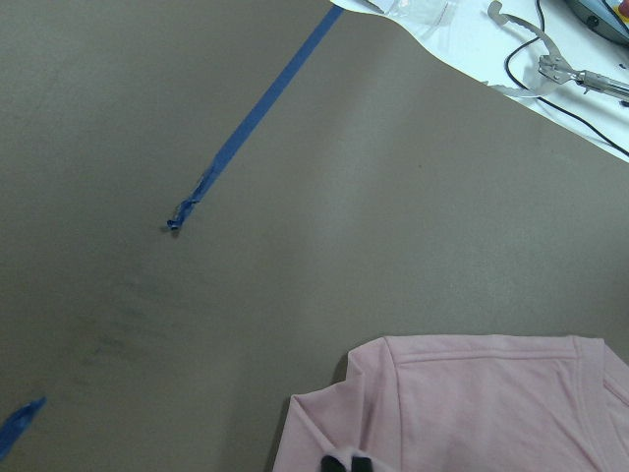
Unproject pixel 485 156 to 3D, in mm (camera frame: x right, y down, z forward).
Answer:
(131, -63, 353)

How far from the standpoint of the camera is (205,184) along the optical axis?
289 millimetres

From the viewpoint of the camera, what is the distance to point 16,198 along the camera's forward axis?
0.848 feet

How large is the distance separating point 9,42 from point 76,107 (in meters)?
0.07

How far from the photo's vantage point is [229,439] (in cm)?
22.8

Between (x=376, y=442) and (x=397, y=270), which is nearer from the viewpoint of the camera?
(x=376, y=442)

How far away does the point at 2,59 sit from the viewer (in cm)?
29.6

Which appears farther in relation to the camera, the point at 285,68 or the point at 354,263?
the point at 285,68

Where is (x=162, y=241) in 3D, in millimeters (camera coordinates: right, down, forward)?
(-89, 2, 266)

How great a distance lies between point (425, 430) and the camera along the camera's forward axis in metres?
0.25

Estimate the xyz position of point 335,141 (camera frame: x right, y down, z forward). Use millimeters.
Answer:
(15, -70, 327)

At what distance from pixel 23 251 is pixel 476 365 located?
266 millimetres

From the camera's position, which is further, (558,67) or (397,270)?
(558,67)

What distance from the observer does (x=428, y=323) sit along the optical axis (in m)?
0.28

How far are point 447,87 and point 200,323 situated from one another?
0.28 metres

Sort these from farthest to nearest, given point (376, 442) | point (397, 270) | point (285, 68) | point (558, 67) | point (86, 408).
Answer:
point (558, 67) → point (285, 68) → point (397, 270) → point (376, 442) → point (86, 408)

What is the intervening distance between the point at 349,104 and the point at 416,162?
67 millimetres

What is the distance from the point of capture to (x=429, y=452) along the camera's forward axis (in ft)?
0.81

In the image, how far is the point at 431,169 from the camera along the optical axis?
0.34 metres

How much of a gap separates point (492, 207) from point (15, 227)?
30.6 centimetres

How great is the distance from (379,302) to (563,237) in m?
0.16

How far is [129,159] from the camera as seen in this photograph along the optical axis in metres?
0.28

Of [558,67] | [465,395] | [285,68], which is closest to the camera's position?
[465,395]
